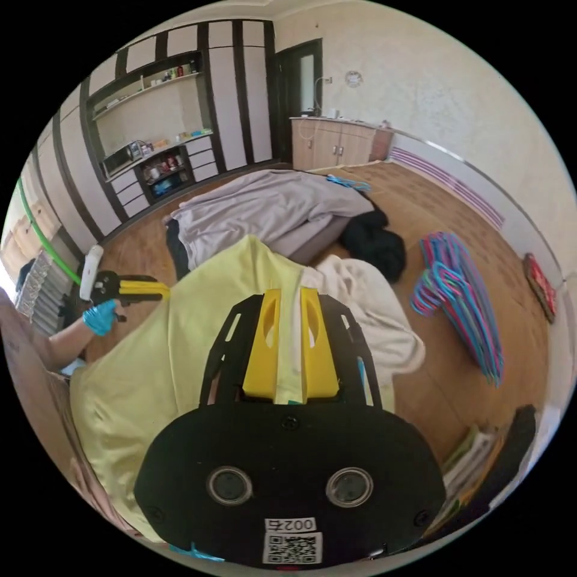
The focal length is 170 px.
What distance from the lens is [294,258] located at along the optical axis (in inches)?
16.79

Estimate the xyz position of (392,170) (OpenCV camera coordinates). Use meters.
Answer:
(0.883, -1.038, 1.074)

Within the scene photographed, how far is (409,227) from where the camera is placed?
22.70 inches

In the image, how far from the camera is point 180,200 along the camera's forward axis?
2029mm

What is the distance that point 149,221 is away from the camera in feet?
5.920

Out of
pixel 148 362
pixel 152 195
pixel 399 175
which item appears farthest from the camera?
pixel 152 195

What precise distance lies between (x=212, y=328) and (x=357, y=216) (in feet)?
1.651

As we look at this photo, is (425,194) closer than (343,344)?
No

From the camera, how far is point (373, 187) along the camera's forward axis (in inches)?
31.54

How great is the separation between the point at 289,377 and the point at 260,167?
321.1 centimetres

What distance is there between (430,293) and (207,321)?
0.500 metres

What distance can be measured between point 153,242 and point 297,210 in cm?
189.8

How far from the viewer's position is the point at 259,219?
0.518m

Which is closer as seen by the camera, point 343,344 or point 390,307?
point 343,344

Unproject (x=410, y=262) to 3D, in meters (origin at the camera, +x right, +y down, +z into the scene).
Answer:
(0.390, -0.091, 0.460)

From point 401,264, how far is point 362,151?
1.514 meters

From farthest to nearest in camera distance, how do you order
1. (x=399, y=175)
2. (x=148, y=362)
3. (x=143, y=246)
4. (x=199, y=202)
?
(x=143, y=246) > (x=399, y=175) > (x=199, y=202) > (x=148, y=362)

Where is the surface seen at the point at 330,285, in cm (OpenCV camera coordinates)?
(8.4, -1.1, 34.6)

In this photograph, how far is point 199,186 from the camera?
85.56 inches

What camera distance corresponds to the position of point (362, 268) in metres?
0.386

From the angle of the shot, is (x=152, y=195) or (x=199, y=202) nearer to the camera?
(x=199, y=202)

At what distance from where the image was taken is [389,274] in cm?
40.1

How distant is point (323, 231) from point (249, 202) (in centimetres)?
32.0
